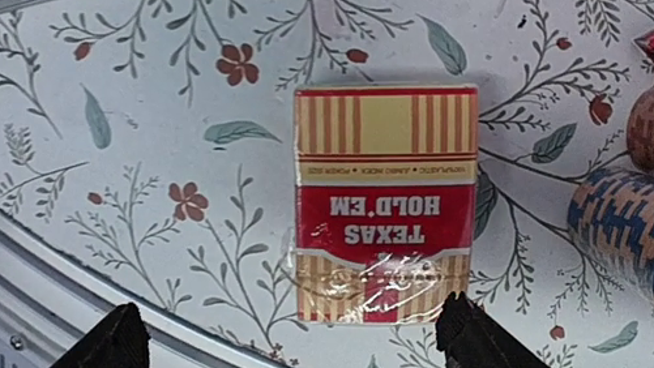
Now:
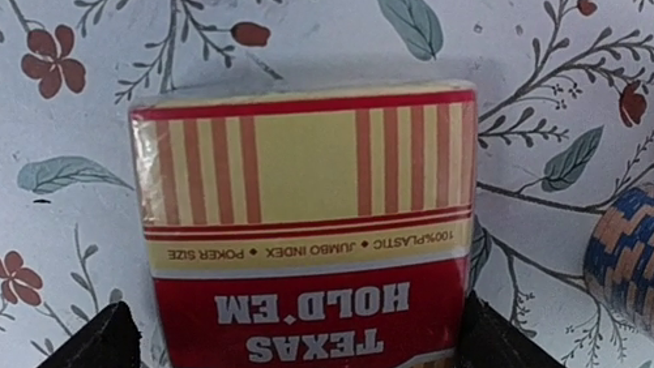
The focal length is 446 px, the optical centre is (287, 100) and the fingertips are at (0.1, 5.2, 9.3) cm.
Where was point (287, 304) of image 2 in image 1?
[370, 204]
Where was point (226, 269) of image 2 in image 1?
[338, 180]
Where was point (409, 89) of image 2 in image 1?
[440, 86]
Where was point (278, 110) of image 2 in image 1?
[372, 93]
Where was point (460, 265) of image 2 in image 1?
[469, 190]
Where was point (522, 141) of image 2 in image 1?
[517, 128]
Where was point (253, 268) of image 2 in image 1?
[354, 180]
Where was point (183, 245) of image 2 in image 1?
[317, 165]
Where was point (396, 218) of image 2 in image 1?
[432, 156]
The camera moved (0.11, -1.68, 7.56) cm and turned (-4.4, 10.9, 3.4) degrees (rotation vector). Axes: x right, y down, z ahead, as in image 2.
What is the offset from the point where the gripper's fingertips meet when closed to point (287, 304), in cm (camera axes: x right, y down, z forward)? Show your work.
Same point in image 1: (370, 204)
Lens distortion: too large to triangulate
Depth ≈ 8.1 cm
Right of the camera ≈ 0.0 cm
Down from the camera ≈ 4.0 cm
From the fingertips = (right, down, depth) - fingertips = (0.0, 4.0, 8.1) - (0.1, 5.2, 9.3) = (-0.1, -1.2, -1.2) cm
Between the fingers? maybe
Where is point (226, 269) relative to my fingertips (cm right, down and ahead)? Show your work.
Same point in image 1: (338, 180)
Lens distortion: small
Without the rotation = (338, 180) rotated by (4.4, -10.9, -3.4) degrees = (256, 144)
Parallax in y = 144 - 269 = -125 px
Pixels from centre = 144 - 100 = 44 px
Depth = (focal length × move down - pixels from centre × move ahead) / parallax = (446 × (-1.68) - 44 × 7.56) / (-125) = (-749.28 - 332.64) / (-125) = -1081.92 / (-125) = 8.7 cm
Right of the camera ≈ -1.2 cm
Down from the camera ≈ 3.5 cm
From the fingertips = (right, down, depth) - fingertips = (-1.2, 3.5, 8.7) - (0.1, 5.2, 9.3) = (-1.3, -1.7, -0.6) cm
Between the fingers? no
